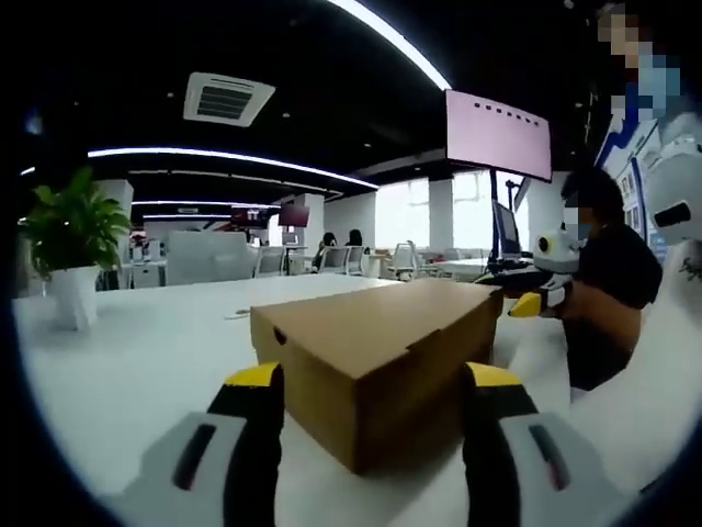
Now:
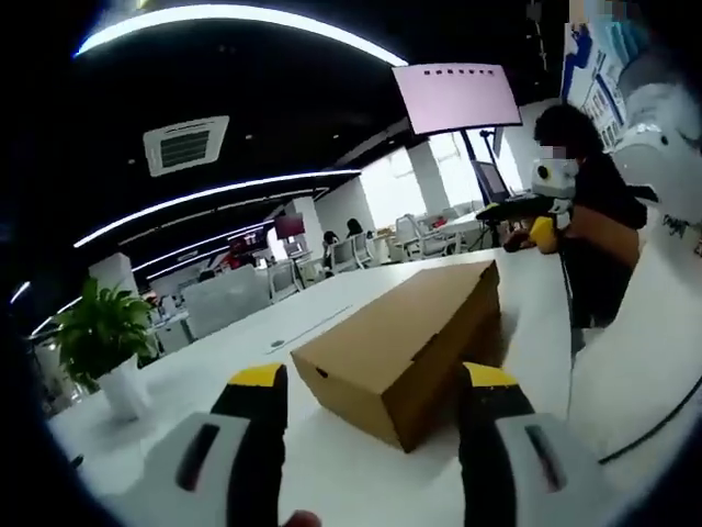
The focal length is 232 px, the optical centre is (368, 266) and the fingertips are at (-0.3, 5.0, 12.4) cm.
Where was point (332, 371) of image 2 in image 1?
[295, 337]
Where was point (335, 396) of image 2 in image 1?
[287, 378]
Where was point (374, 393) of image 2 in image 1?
[347, 376]
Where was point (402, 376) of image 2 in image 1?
[390, 363]
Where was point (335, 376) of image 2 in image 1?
[296, 342]
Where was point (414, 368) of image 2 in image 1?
[406, 361]
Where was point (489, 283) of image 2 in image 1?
[494, 309]
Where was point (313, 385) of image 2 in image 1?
[260, 348]
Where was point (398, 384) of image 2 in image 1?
[382, 373]
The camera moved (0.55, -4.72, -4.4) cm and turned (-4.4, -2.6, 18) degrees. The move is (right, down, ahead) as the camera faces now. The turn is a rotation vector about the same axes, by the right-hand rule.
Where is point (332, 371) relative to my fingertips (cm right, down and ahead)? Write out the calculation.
Same point in image 1: (295, 337)
Lens distortion: too large to triangulate
Estimated depth ≈ 19.1 cm
Right of the camera ≈ -3.2 cm
Down from the camera ≈ 9.4 cm
Offset = (right, down, depth) - fingertips = (-3.2, 9.4, 19.1) - (-0.3, 5.0, 12.4) = (-2.9, 4.4, 6.7) cm
Between the fingers? no
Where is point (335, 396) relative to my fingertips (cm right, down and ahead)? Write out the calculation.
Same point in image 1: (287, 378)
Lens distortion: too large to triangulate
Estimated depth ≈ 21.2 cm
Right of the camera ≈ -3.5 cm
Down from the camera ≈ 13.6 cm
Offset = (right, down, depth) - fingertips = (-3.5, 13.6, 21.2) - (-0.3, 5.0, 12.4) = (-3.2, 8.6, 8.8) cm
Between the fingers? no
